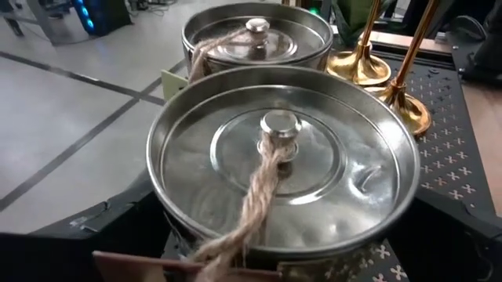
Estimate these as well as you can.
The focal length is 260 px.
**Give the distance from the end effector fingertips to the round silver tin near (278, 168). Use a full sentence.**
Measured at the fingertips, my distance to the round silver tin near (278, 168) is 2.4 centimeters.

